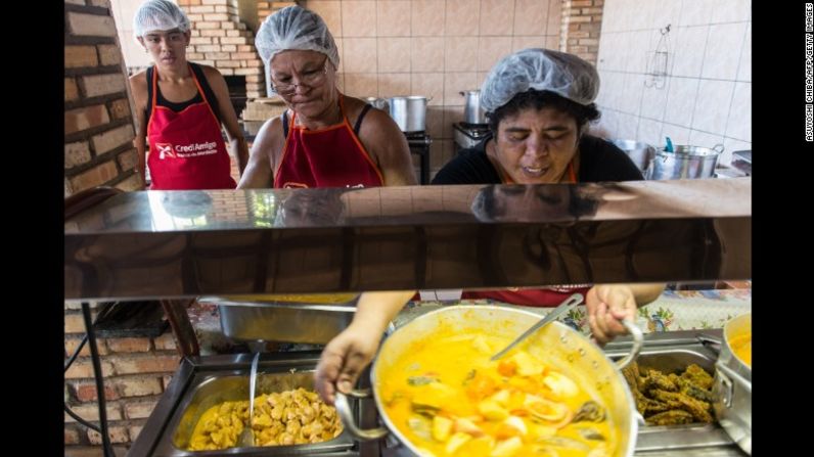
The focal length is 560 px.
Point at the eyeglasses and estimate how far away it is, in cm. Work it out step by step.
Location: (304, 81)
Edges: (275, 92), (327, 71)
Span in pixels = sqrt((327 - 275)^2 + (92 - 71)^2) = 56 px
Physical span: about 13.9 cm
Depth = focal length * physical span / span in pixels = 560 * 13.9 / 56 = 139.0 cm
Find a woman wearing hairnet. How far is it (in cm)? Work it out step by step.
Location: (514, 156)
Edges: (330, 402), (597, 74)
Span in pixels = sqrt((597 - 330)^2 + (402 - 74)^2) = 423 px
Physical span: about 85.6 cm
Depth = focal length * physical span / span in pixels = 560 * 85.6 / 423 = 113.3 cm
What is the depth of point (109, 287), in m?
0.522
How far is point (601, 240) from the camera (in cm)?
52.4
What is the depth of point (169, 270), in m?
0.519
